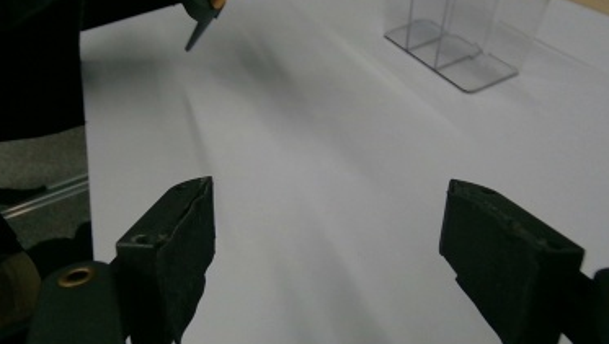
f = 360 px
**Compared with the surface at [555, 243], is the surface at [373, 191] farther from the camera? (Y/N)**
Y

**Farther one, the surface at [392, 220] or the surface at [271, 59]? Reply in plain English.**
The surface at [271, 59] is farther.

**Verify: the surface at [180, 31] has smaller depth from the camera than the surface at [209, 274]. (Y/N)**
N

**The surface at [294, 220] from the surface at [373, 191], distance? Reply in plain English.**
They're about 57mm apart.

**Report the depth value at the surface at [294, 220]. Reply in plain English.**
Around 236mm.

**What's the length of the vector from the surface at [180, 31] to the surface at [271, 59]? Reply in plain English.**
Just about 144mm.

